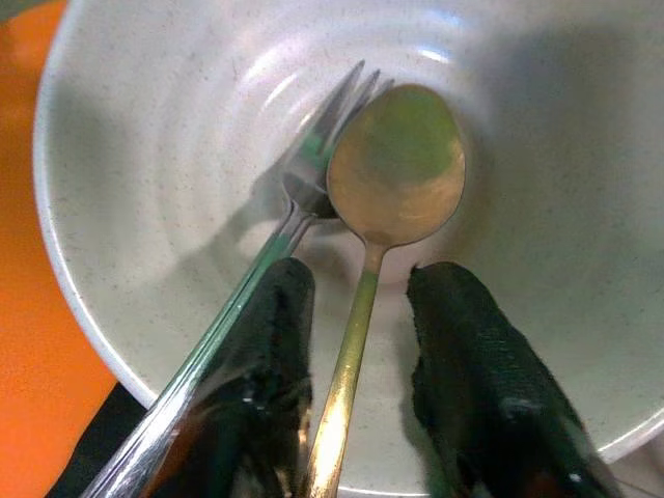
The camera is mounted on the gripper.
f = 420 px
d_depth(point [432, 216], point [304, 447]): 0.044m
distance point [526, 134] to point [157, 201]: 0.119m
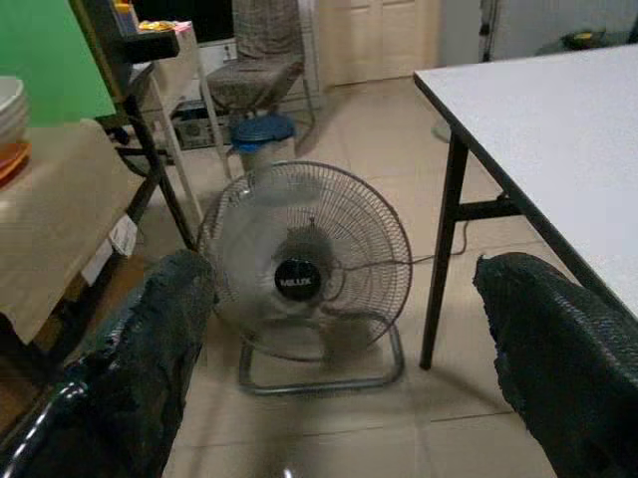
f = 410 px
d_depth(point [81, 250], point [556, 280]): 0.430m
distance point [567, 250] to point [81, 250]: 0.523m
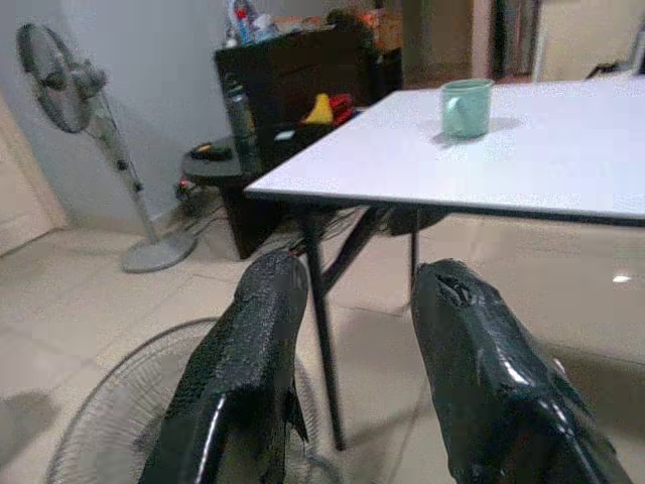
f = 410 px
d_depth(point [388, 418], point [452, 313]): 0.897m
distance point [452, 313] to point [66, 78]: 1.719m
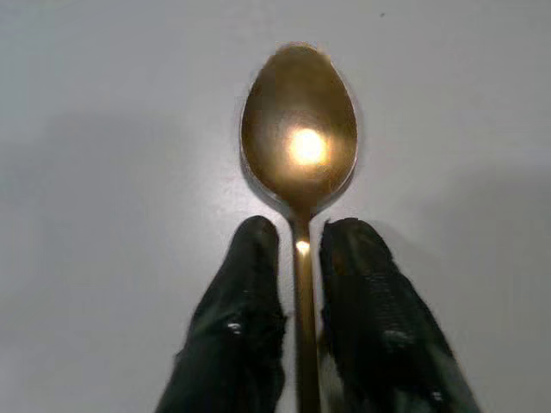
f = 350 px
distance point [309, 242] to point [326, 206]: 0.017m
